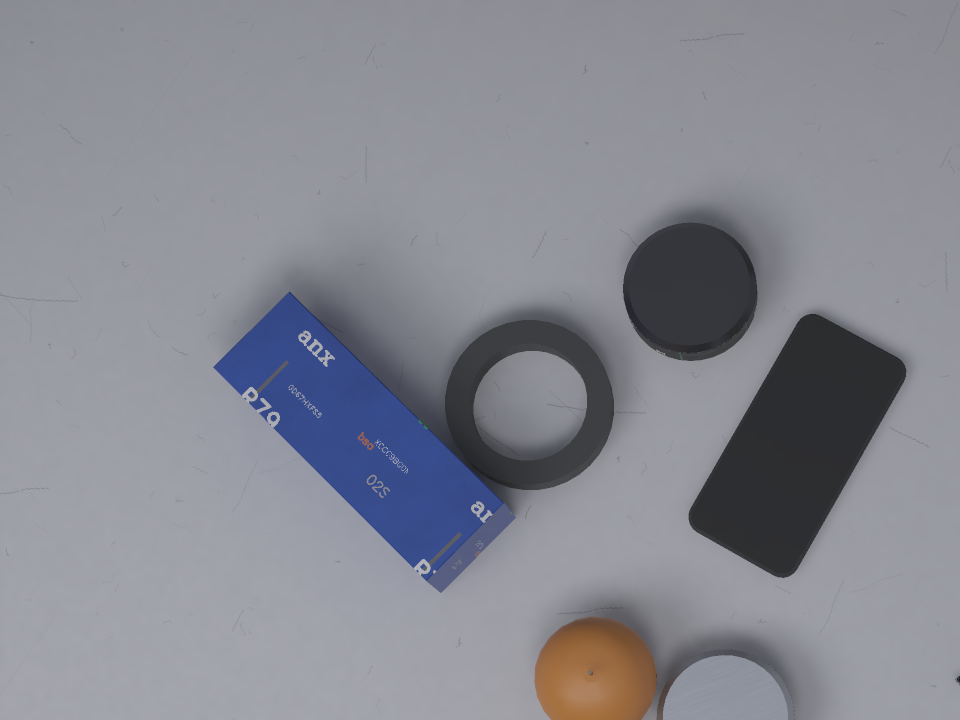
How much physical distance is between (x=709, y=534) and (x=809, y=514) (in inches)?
2.53

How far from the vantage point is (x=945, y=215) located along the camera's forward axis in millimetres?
1781

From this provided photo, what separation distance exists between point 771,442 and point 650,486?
8.2cm

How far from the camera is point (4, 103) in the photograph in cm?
187.3

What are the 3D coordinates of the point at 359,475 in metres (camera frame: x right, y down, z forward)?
(-0.075, 0.072, 1.723)

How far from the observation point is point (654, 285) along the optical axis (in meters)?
1.76

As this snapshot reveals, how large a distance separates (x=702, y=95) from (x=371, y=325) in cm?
26.4

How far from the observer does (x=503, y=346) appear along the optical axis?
1775 mm

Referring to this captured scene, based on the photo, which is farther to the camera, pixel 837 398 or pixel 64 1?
pixel 64 1

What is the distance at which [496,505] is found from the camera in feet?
5.61

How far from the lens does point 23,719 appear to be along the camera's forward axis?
1.79m

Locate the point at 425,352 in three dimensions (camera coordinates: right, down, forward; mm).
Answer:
(-36, -5, 1805)

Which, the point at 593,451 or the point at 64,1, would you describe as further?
the point at 64,1

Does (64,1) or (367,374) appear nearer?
(367,374)

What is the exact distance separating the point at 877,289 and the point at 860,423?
9.0 cm

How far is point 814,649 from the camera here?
5.703 ft

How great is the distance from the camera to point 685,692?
5.603 feet
